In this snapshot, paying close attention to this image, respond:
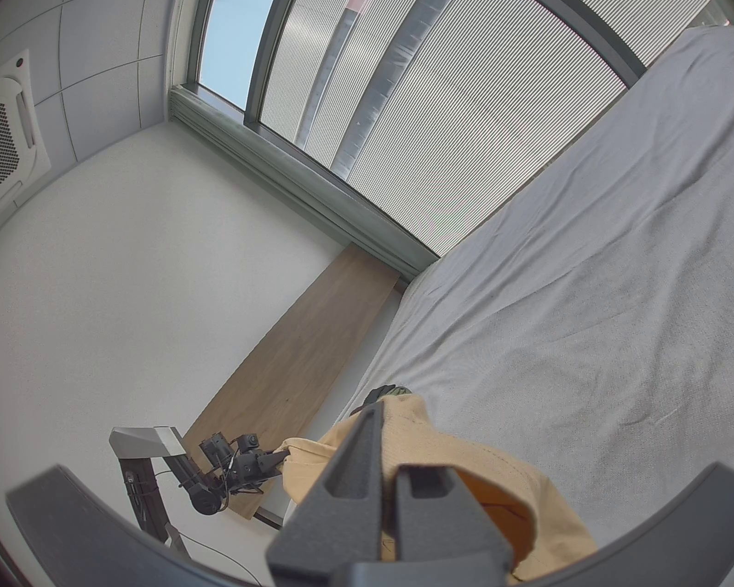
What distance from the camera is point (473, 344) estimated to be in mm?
523

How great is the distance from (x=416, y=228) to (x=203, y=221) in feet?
4.218

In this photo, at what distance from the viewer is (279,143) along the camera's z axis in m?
1.374

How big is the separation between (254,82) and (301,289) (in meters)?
1.358

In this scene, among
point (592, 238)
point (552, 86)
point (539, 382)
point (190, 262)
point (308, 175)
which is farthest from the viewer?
point (308, 175)

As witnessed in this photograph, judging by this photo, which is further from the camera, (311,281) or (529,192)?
(311,281)

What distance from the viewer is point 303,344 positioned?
1115 millimetres

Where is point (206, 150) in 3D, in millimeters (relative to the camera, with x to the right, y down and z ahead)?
(-1271, -1080, 1476)

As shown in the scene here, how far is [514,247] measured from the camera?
24.36 inches

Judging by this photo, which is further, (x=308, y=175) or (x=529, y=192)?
(x=308, y=175)

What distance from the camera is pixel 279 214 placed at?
149.9 centimetres

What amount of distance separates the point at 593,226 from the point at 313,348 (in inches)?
44.38

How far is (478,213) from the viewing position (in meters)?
1.120

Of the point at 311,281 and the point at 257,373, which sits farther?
the point at 311,281

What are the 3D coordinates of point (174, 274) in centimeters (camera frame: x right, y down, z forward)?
(-99.1, -8.4, 104.6)

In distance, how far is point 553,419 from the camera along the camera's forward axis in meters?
0.241

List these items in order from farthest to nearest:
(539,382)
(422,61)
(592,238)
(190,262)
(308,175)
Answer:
(308,175), (190,262), (422,61), (592,238), (539,382)

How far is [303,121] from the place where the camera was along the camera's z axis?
1.241 metres

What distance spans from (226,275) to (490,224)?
4.332 feet

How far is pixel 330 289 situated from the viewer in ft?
4.307

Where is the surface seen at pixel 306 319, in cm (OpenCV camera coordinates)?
(-30.3, 13.2, 118.3)

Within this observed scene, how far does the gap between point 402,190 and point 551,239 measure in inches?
36.68

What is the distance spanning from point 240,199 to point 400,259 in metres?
1.127
